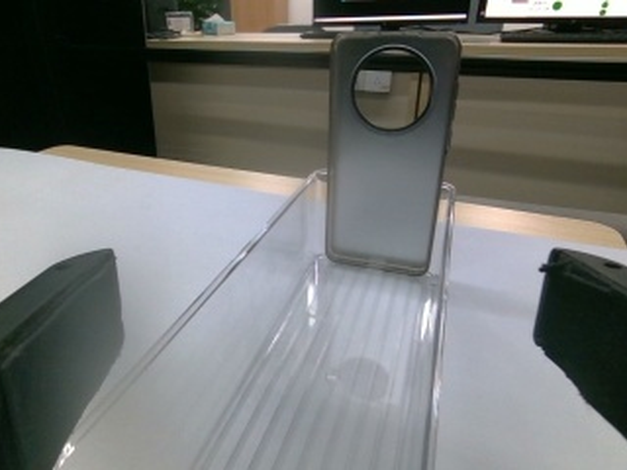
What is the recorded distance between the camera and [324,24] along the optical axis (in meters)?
1.733

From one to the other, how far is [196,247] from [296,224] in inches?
4.51

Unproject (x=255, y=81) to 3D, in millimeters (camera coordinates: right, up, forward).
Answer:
(-213, 562, 1543)

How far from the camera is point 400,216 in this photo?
30.9cm

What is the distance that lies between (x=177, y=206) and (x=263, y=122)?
49.09 inches

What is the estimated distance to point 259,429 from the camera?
8.16 inches

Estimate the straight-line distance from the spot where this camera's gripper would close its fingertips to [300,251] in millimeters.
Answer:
190

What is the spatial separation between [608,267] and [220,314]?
15.4cm

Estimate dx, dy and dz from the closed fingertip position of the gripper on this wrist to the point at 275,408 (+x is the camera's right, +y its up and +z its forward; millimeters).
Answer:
(-22, -83, 106)

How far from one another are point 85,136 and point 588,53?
59.19 inches

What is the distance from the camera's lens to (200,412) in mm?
193

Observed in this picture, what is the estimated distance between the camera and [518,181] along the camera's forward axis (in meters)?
1.432

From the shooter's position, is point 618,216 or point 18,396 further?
point 618,216

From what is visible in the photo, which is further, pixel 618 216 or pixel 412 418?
pixel 618 216

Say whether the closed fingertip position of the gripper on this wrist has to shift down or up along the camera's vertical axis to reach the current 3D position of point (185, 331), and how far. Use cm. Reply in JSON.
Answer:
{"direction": "down", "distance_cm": 3.3}

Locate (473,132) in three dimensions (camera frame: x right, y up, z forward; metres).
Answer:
(0.514, 0.333, 1.404)

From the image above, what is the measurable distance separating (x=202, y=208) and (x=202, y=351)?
259 mm

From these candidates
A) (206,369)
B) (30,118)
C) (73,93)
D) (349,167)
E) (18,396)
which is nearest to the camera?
(18,396)

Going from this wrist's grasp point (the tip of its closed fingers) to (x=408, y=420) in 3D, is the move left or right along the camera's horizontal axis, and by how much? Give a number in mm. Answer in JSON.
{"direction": "right", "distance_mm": 45}

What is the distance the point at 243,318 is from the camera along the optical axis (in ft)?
0.735

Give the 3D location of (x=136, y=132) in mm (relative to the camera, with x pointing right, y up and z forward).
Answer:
(-599, 347, 1400)

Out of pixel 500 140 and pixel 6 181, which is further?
pixel 500 140

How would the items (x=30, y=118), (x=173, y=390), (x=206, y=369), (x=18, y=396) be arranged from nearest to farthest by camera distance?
1. (x=18, y=396)
2. (x=173, y=390)
3. (x=206, y=369)
4. (x=30, y=118)

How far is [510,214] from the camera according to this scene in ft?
1.538

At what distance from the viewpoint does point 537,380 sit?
23.7 cm

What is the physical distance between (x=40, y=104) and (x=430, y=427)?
1.345 m

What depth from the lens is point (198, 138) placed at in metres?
1.733
